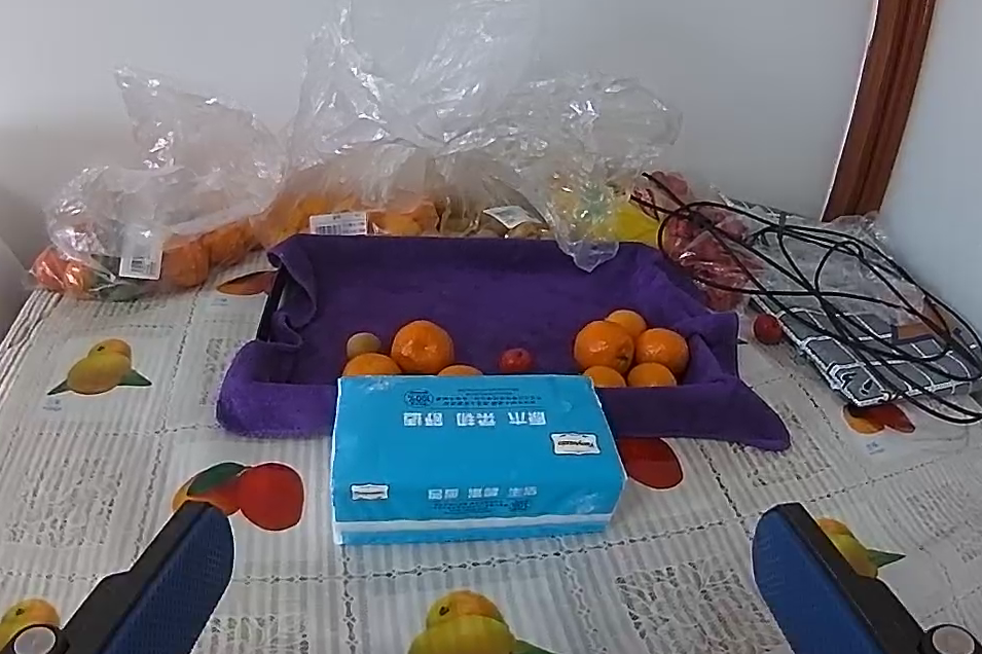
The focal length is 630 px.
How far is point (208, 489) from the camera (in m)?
0.35
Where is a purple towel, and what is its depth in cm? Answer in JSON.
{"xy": [495, 293], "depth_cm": 55.1}
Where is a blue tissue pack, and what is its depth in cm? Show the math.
Pixel: (449, 456)
Opposite edges: (332, 461), (618, 455)
Size in pixels = √((618 − 332)² + (461 − 455)²) = 286 px
Actual size ≈ 15.3 cm
Distance = focal length × actual size ÷ size in pixels = 630 × 15.3 ÷ 286 = 33.7 cm
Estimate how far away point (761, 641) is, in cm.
29.8
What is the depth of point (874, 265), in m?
0.60
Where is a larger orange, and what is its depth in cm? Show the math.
Pixel: (421, 349)
Opposite edges: (391, 347), (453, 347)
Size in pixels = 453 − 391 = 62 px
Actual size ≈ 4.3 cm
Distance = focal length × actual size ÷ size in pixels = 630 × 4.3 ÷ 62 = 43.7 cm
